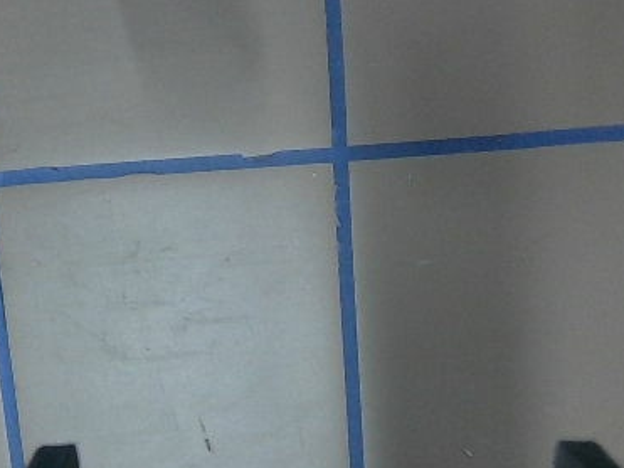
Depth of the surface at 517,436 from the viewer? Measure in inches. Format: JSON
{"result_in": 20.9}
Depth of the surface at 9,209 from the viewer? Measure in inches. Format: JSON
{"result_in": 20.1}
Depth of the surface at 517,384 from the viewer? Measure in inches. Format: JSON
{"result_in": 20.7}
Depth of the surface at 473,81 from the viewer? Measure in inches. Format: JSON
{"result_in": 19.7}
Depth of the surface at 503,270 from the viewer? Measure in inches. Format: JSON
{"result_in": 20.3}
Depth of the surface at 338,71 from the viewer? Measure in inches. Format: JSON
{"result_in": 19.7}
